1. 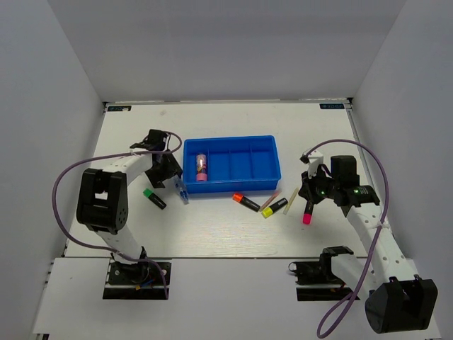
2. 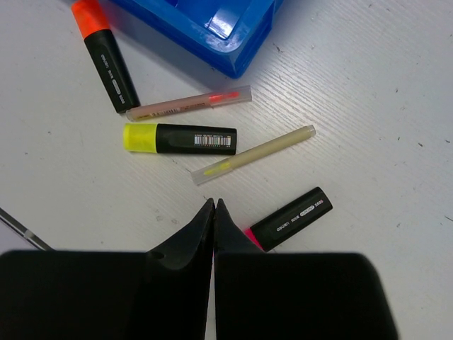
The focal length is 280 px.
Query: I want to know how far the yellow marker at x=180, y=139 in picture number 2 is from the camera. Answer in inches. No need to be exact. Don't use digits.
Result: ten inches
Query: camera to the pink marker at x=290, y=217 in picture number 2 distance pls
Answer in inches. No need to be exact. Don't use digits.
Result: ten inches
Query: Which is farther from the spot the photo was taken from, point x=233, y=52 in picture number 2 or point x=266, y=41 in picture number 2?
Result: point x=266, y=41 in picture number 2
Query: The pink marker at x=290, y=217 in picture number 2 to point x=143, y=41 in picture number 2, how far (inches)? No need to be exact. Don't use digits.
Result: eight inches
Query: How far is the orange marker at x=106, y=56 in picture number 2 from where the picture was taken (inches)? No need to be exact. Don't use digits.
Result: ten inches
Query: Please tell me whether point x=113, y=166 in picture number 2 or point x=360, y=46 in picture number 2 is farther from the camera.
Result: point x=113, y=166 in picture number 2
